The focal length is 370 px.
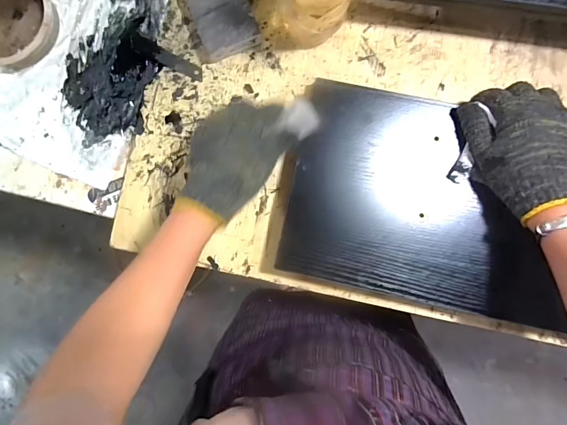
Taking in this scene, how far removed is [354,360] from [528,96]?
1.060 ft

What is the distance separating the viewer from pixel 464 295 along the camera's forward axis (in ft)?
1.320

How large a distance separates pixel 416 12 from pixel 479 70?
0.106 meters

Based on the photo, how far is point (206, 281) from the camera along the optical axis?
130.9 centimetres

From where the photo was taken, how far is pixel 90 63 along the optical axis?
1.511ft

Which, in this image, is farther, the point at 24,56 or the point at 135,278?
the point at 24,56

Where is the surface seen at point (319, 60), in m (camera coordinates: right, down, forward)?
(0.043, -0.190, 0.445)

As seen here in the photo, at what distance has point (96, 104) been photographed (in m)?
0.463

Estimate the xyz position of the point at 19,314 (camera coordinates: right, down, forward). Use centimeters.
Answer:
(-107.1, 40.9, 146.1)

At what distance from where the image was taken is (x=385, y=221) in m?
0.412

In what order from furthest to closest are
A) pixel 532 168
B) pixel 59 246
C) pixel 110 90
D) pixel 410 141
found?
pixel 59 246, pixel 110 90, pixel 410 141, pixel 532 168

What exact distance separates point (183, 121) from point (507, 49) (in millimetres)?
403

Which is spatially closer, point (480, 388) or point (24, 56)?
point (24, 56)

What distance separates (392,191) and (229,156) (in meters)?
0.191

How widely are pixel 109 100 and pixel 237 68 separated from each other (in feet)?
0.574

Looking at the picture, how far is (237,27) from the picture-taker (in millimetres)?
422

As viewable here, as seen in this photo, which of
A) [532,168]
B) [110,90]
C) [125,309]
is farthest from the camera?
[110,90]

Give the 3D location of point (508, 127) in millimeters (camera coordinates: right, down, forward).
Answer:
(216, -83, 359)

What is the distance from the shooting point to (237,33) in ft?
1.383

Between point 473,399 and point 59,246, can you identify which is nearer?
point 473,399

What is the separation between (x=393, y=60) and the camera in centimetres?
44.4

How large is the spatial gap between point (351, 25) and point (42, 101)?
41.6 cm

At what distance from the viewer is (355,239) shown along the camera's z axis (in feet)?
1.363
